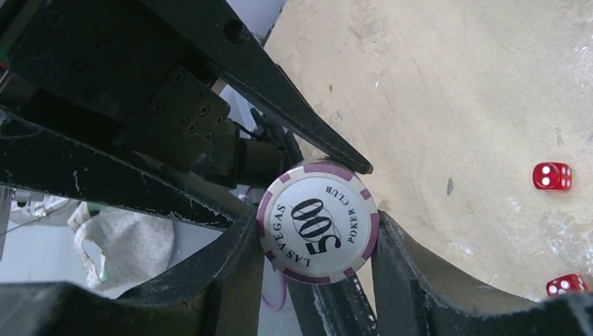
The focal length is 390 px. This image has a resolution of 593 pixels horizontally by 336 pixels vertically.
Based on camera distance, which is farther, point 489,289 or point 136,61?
point 136,61

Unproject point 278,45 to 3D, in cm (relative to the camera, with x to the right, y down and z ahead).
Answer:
(-2.8, -19.6, 62.2)

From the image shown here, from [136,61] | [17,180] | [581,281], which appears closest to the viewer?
[17,180]

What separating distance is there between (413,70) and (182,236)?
0.662 meters

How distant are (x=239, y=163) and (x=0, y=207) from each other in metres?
1.015

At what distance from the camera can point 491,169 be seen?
28.8cm

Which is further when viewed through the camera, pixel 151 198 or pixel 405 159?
pixel 405 159

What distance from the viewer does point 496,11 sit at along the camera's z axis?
302 mm

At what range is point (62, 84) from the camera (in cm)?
12.6

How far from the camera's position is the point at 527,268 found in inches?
10.03

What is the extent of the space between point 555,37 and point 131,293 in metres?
0.305

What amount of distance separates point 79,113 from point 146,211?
0.137 ft

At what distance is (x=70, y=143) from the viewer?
0.407 feet

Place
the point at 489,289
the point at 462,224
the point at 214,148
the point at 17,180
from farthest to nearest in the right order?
the point at 214,148, the point at 462,224, the point at 17,180, the point at 489,289

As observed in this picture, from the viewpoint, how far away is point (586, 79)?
0.240 m

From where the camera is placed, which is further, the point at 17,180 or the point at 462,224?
the point at 462,224

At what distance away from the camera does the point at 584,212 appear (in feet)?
0.755

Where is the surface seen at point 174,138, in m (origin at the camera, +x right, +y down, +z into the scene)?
(-0.051, -0.012, 0.167)

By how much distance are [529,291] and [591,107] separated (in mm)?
128

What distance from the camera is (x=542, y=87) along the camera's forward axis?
263mm

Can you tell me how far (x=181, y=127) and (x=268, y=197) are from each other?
2.47 inches

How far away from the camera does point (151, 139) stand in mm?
158

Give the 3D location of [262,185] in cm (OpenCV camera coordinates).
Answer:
(-4.6, 2.4, 52.8)
